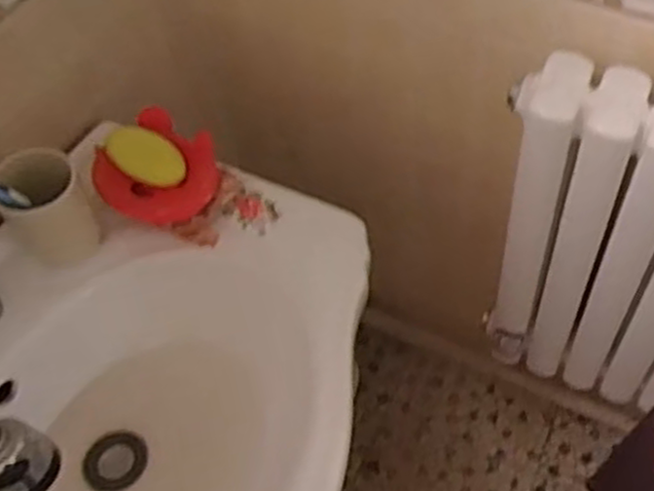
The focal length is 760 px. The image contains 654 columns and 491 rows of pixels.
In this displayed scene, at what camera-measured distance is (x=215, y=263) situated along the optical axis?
0.808m

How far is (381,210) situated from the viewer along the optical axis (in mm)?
1197

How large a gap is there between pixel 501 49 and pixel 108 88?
0.443 m

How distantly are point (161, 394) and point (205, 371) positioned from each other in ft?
0.161

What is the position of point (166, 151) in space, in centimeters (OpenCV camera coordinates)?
(-15.0, -9.2, 77.7)

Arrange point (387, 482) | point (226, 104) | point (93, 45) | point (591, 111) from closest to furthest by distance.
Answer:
point (591, 111), point (93, 45), point (226, 104), point (387, 482)

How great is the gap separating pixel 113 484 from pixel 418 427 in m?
0.759

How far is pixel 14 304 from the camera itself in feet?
2.486

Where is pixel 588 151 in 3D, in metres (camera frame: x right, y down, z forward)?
(0.260, -0.094, 0.725)

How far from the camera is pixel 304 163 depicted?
1124 mm

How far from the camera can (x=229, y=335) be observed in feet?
2.663

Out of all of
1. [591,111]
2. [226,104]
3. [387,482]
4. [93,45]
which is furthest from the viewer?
[387,482]

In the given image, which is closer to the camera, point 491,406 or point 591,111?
point 591,111

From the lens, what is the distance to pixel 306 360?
0.742 m

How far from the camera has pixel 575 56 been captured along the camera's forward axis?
739 millimetres

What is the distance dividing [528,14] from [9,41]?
1.628 feet

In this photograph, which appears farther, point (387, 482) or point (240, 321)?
point (387, 482)

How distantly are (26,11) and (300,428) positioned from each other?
46.6cm

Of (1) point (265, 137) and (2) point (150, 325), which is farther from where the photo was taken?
(1) point (265, 137)

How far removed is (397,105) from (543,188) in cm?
27.9

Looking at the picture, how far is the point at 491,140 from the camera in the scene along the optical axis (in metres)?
0.983

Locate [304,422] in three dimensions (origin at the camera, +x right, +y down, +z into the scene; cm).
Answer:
(-1.7, 16.4, 72.6)

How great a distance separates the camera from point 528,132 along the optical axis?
725mm
